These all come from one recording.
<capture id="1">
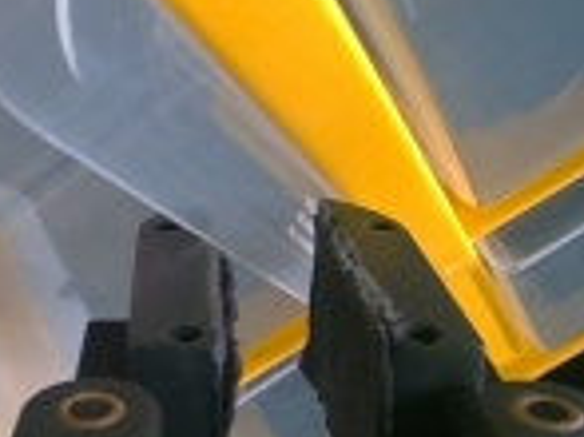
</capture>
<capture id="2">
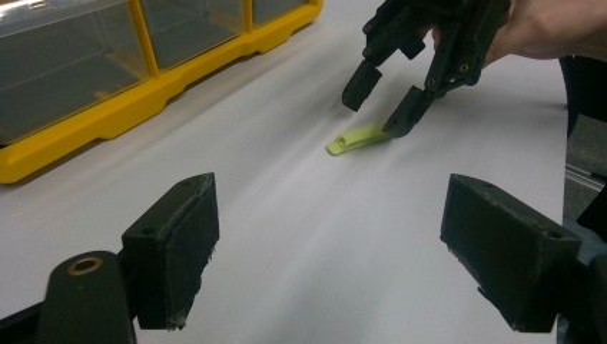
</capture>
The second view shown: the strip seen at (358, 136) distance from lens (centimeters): 27.2
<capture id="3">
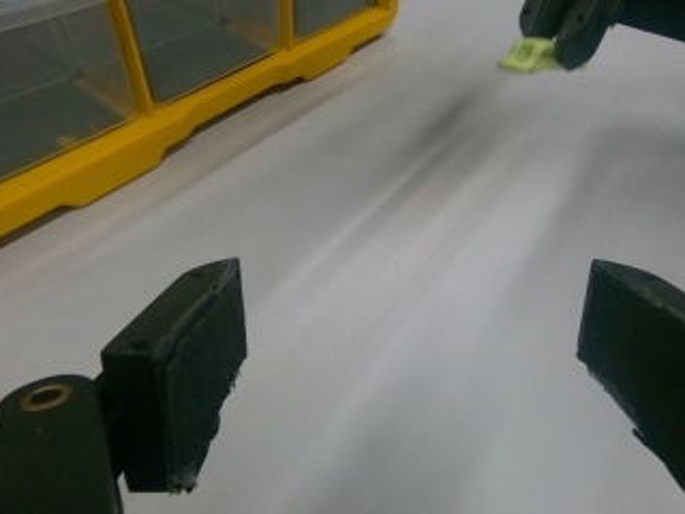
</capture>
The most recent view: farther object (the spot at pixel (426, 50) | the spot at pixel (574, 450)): spot at pixel (426, 50)
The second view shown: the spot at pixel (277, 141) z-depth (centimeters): 27.1
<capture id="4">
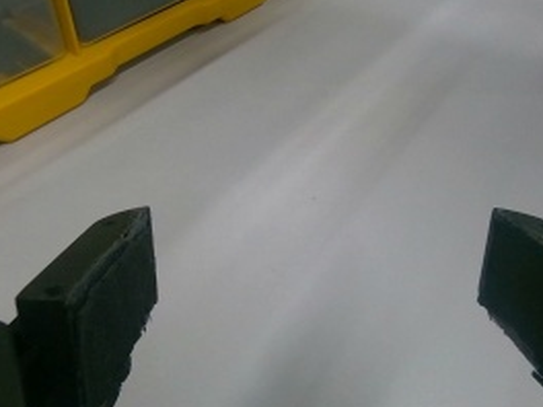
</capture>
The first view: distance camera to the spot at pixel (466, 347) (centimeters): 7.8
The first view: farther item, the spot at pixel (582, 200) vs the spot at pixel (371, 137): spot at pixel (582, 200)
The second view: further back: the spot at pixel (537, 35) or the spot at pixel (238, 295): spot at pixel (537, 35)
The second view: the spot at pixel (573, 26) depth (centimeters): 23.6
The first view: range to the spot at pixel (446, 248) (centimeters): 15.5
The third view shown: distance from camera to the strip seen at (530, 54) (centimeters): 19.8
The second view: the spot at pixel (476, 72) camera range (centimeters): 21.0
